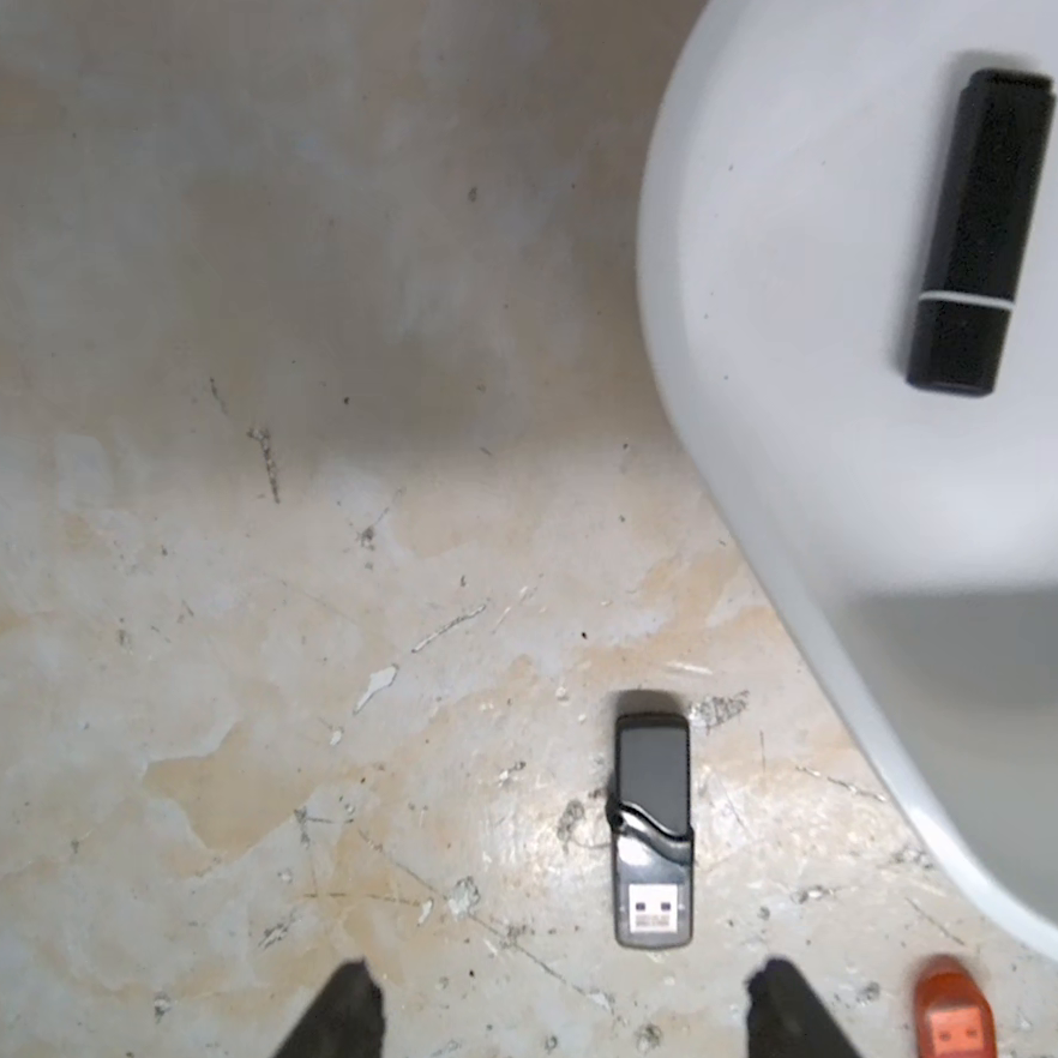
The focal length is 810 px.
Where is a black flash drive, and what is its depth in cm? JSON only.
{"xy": [649, 801], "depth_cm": 18.7}
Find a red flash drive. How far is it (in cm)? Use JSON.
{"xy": [953, 1011], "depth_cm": 19.2}
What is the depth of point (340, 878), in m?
0.202
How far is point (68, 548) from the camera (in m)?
0.191
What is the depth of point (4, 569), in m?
0.192
